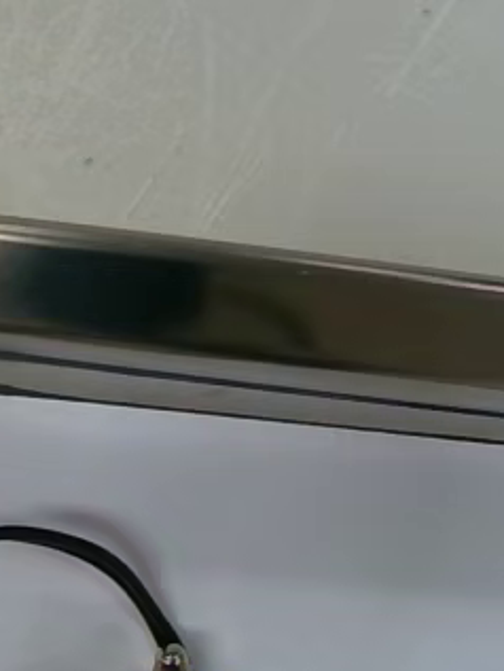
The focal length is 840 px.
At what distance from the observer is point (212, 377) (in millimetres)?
96

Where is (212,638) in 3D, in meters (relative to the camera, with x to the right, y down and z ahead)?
(-0.006, 0.046, 0.123)

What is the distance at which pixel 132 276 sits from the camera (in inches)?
3.36

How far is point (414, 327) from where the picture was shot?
0.301ft

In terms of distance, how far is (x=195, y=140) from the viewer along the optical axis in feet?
0.376

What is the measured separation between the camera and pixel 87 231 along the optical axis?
85 millimetres

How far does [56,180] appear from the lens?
0.112m

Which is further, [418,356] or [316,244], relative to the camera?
[316,244]

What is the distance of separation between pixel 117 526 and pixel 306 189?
5.4cm

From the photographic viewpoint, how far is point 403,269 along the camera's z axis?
0.091 m

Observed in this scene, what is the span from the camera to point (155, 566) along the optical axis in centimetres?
12.0

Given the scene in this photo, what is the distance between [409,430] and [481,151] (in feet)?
0.132

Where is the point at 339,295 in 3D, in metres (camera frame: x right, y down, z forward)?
(0.009, -0.004, 0.090)

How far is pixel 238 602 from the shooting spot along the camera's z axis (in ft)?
0.402

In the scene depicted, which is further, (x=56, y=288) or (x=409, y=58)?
(x=409, y=58)

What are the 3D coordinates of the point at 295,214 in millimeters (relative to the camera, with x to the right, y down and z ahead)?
(6, -16, 118)

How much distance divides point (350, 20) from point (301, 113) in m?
0.014

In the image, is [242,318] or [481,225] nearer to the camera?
[242,318]
